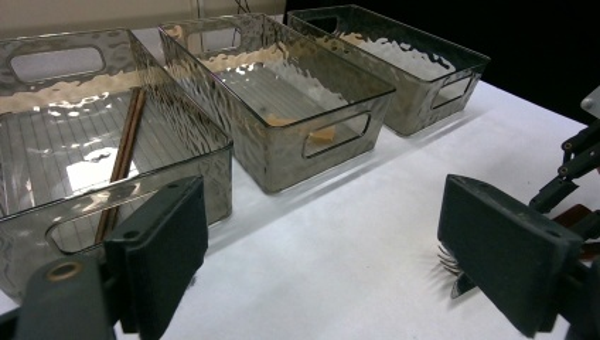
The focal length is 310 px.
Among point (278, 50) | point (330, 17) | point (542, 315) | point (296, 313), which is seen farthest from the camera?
point (330, 17)

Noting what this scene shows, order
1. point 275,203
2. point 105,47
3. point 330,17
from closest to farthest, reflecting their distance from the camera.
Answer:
point 275,203 < point 105,47 < point 330,17

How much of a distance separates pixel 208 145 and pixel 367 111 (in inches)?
5.92

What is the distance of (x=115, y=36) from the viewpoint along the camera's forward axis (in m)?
0.351

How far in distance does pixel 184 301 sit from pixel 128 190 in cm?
8.5

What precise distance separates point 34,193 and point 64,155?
51 millimetres

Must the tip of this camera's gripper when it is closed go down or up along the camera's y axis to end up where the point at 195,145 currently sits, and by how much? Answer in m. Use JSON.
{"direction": "up", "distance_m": 0.031}

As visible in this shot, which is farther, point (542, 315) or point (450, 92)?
point (450, 92)

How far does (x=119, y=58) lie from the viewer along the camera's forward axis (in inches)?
14.51

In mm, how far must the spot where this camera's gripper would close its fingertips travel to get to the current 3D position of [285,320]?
130

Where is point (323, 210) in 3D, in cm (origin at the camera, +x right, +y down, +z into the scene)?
(2.1, 3.6, 28.0)

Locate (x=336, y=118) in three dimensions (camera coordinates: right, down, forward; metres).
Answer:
(0.032, -0.046, 0.270)

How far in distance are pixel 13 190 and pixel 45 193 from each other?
2.6 centimetres

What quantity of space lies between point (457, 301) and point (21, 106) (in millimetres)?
469

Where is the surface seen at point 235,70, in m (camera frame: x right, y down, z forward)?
(-0.099, -0.153, 0.469)

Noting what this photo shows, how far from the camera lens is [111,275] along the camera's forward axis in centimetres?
6.4

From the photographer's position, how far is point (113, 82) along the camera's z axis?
38.0cm

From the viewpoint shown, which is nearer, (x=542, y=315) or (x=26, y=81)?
(x=542, y=315)

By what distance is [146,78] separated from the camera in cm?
35.9

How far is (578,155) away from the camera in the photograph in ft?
0.869

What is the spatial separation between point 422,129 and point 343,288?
0.257 metres

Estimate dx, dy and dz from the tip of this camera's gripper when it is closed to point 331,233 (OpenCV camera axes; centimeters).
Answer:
(1.7, 4.6, 14.8)

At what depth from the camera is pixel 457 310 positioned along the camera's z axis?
220mm

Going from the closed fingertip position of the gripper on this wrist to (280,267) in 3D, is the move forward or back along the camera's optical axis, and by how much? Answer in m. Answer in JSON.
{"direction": "forward", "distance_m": 0.119}

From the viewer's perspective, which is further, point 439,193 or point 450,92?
point 450,92

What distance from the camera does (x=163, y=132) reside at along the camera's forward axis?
33.4 cm

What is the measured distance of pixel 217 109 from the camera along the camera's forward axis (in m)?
0.310
